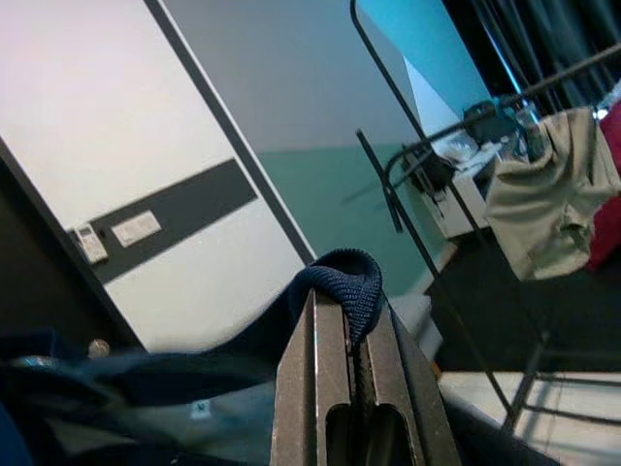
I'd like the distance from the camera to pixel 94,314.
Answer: 116.3 centimeters.
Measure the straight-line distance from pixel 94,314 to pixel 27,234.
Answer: Roughly 30.4 centimeters in a straight line.
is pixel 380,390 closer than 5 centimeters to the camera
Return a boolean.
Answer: False
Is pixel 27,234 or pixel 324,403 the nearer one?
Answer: It's pixel 324,403.
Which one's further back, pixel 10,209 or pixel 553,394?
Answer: Probably pixel 10,209.
